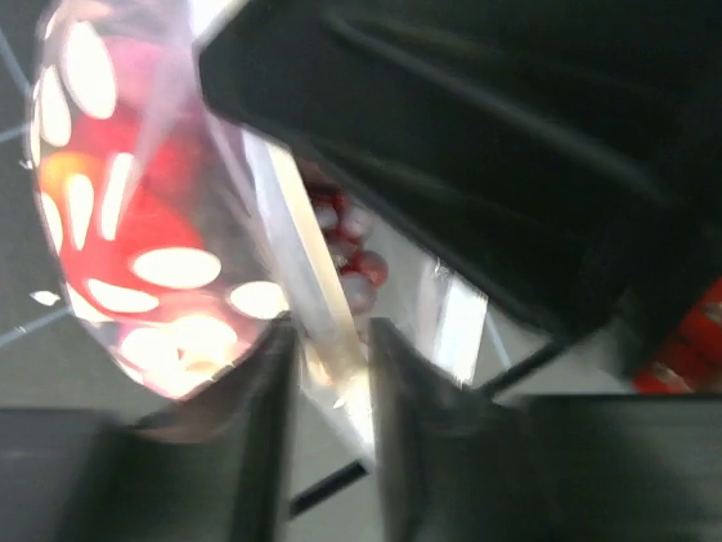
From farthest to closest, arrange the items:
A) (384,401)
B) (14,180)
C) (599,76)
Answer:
(14,180) > (384,401) > (599,76)

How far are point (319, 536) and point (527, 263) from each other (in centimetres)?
33.7

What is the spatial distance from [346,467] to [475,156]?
1.068 ft

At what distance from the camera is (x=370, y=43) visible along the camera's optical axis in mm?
68

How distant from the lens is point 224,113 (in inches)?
3.60

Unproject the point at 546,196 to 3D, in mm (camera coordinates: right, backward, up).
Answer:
(24, -65, 10)

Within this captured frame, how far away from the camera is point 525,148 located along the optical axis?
0.208ft

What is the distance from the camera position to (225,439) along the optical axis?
0.061 metres

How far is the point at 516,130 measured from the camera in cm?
6.3

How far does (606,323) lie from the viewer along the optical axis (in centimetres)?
6.1

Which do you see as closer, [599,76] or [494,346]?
[599,76]

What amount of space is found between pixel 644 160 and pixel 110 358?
0.325m

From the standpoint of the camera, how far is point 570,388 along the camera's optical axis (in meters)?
0.400

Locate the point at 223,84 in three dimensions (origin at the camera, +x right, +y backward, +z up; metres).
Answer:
(-0.024, -0.087, 0.033)

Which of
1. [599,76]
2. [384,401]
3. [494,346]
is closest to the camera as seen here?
[599,76]

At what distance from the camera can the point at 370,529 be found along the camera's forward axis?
0.357 m

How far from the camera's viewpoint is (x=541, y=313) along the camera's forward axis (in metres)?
0.066

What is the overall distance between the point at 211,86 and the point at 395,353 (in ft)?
0.216

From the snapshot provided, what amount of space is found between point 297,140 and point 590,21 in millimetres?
47

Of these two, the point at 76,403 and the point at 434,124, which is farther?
the point at 76,403

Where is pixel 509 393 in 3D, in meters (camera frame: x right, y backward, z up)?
(0.112, -0.387, -0.093)

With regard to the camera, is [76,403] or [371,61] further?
[76,403]
